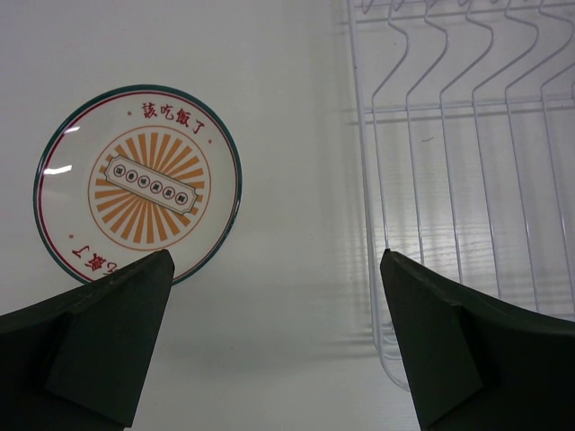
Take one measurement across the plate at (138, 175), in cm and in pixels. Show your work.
Real span: about 20.2 cm
Edges: (35, 182), (241, 184)
Apparent span = sqrt((241 - 35)^2 + (184 - 182)^2) = 206 px
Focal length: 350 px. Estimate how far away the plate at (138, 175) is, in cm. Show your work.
Distance from the camera = focal length * real span / apparent span = 350 * 20.2 / 206 = 34.3 cm
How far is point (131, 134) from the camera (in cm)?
34.9
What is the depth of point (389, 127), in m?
0.34
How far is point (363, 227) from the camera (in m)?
0.33
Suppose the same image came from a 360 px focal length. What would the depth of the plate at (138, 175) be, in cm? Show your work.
Distance from the camera = focal length * real span / apparent span = 360 * 20.2 / 206 = 35.3 cm
